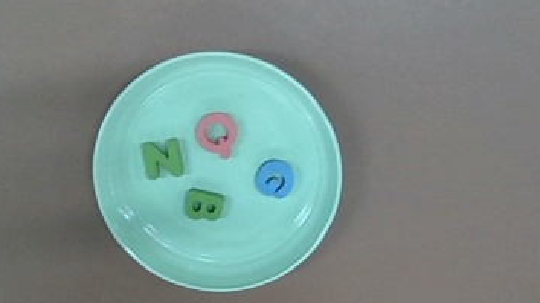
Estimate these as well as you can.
Query: Would a ruler show the mint green plate at (263, 235) as wider than 10 inches?
Result: no
Query: Can you tell how far the mint green plate at (263, 235) is from the camera?
Result: It's 20.0 inches away.
Query: How far apart are the mint green plate at (263, 235) and the green letter at (202, 204) in real space, point to point?
Result: It's about 2.3 inches.
